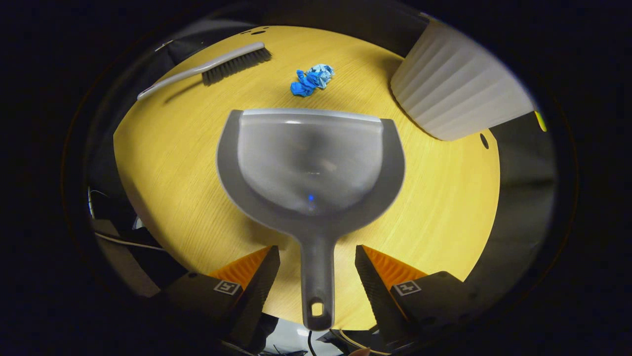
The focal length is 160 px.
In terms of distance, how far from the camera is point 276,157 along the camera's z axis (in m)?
0.175

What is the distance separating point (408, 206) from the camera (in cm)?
18.8

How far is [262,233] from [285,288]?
0.085 meters

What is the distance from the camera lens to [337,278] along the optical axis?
0.160m

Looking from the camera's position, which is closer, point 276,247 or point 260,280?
point 260,280

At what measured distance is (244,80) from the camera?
0.197 meters

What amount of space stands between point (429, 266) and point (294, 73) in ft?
1.438

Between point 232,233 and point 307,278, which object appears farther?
point 232,233

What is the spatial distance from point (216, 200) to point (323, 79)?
0.809 ft

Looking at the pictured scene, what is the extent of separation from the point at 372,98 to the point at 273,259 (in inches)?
11.30

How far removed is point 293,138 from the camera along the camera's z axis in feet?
0.586

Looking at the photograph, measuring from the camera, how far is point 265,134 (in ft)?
0.573

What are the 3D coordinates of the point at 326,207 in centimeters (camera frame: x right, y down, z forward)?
(1.1, 3.2, 17.1)

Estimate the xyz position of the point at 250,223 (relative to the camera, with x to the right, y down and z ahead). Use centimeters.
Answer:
(-7.5, 5.3, 16.1)

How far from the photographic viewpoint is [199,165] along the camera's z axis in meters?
0.164

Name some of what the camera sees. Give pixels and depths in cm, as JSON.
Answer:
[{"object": "dustpan", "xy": [311, 163], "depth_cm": 17.8}]

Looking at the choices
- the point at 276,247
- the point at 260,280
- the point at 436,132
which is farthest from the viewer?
the point at 436,132

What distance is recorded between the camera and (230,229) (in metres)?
0.156
